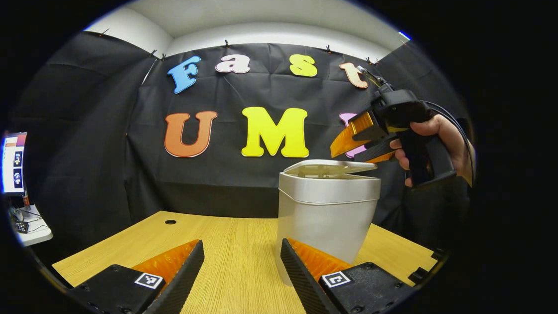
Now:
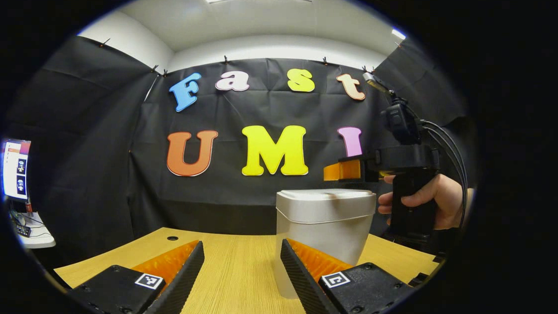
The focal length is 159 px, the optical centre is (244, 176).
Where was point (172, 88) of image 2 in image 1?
[170, 71]
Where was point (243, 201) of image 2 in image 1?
[242, 182]
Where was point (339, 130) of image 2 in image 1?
[341, 116]
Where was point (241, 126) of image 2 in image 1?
[242, 107]
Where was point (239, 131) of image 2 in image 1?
[240, 112]
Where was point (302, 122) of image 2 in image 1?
[304, 105]
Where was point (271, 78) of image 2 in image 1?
[273, 62]
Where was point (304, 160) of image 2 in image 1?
[304, 142]
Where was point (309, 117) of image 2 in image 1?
[311, 101]
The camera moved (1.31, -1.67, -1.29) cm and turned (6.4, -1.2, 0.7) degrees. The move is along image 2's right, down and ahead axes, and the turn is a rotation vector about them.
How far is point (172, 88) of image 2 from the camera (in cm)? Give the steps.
In image 1: (170, 71)
Lens distortion: too large to triangulate
Depth by eye: about 86.8 cm
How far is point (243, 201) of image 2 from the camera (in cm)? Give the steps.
In image 1: (242, 182)
Lens distortion: small
Without the rotation = (242, 182) rotated by (-6.4, 1.2, -0.7) degrees = (246, 200)
Parallax in x = 246 - 243 = 3 px, too small to triangulate
Depth by eye: about 75.7 cm
